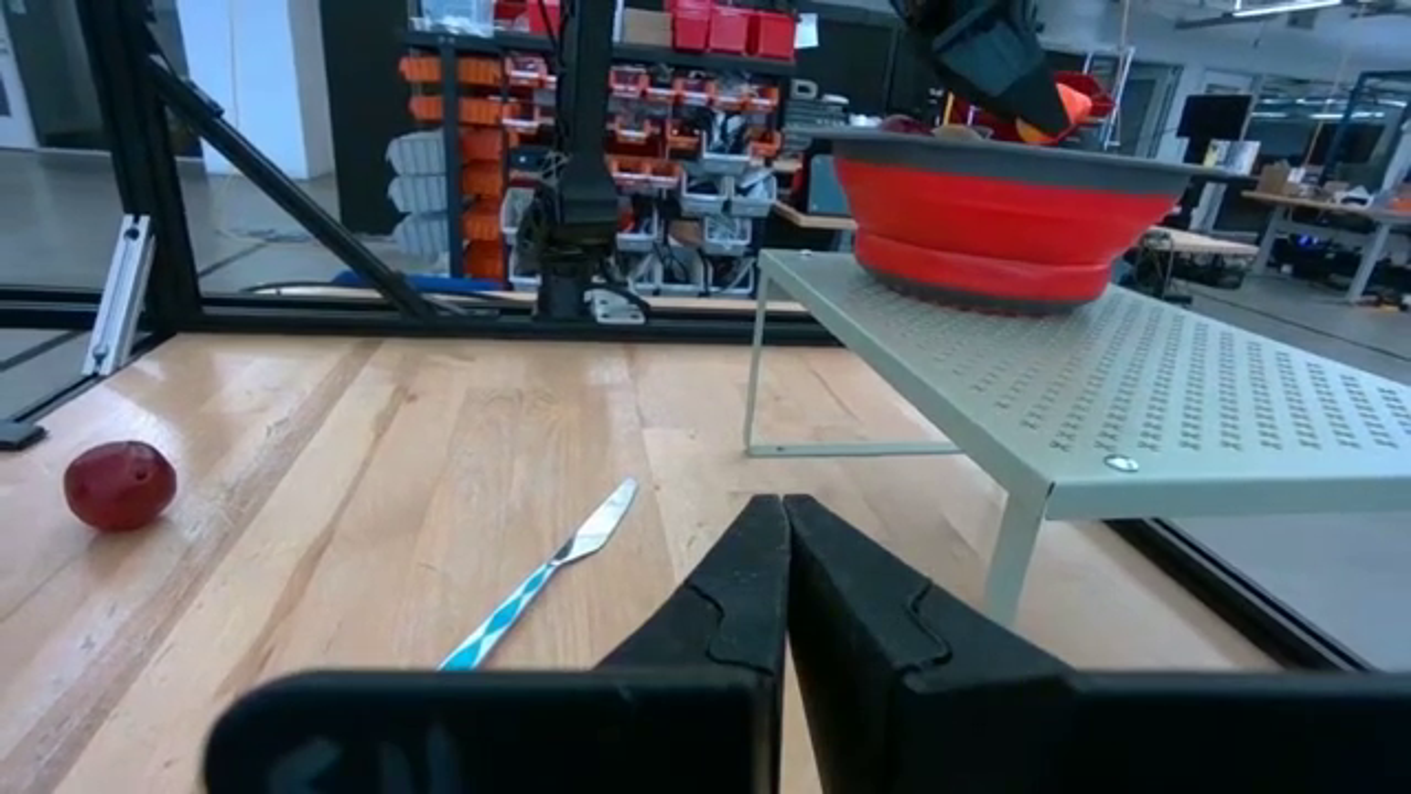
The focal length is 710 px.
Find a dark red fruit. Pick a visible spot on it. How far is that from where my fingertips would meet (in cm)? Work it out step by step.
Where the fingertips would meet: pixel (778, 520), depth ≈ 10.9 cm
Dark red fruit: pixel (120, 477), depth ≈ 36.9 cm
Forward = object depth - fingertip depth = 36.9 - 10.9 = 26.0 cm
Right of the fingertips ≈ -32.1 cm
Down from the fingertips ≈ 2.2 cm
Total distance = √(forward² + right² + down²) = √(26.0² + (-32.1)² + 2.2²) = 41.4 cm
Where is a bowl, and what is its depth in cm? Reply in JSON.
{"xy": [997, 221], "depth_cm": 33.2}
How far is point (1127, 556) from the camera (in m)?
0.45
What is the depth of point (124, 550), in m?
0.37
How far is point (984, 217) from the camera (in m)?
0.33
